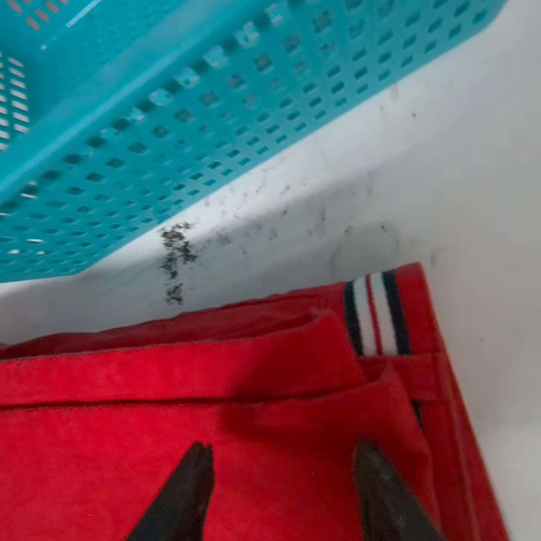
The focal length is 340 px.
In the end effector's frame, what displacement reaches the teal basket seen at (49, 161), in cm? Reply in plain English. In gripper coordinates, the offset from the fingertips to the teal basket is 6.4 cm left, 6.9 cm up and 3.6 cm forward.
